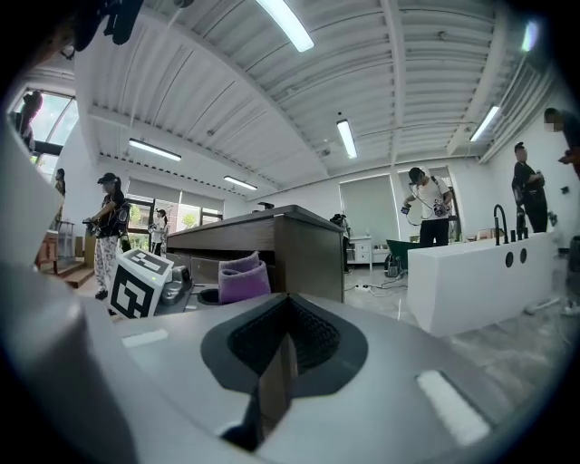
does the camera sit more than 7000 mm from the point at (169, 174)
No
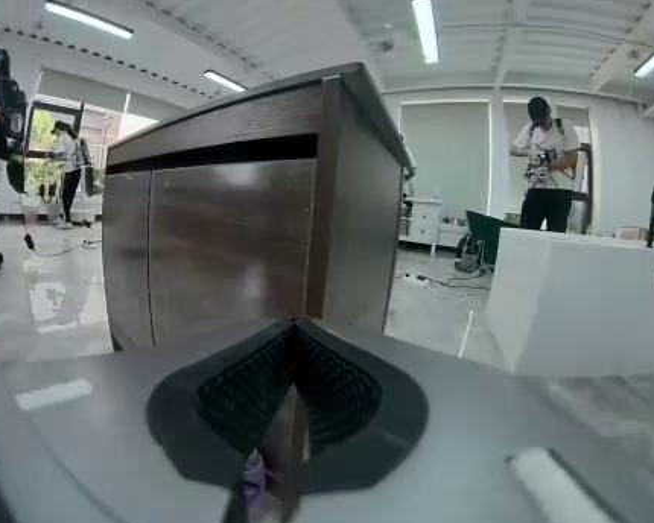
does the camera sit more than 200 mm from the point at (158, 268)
Yes
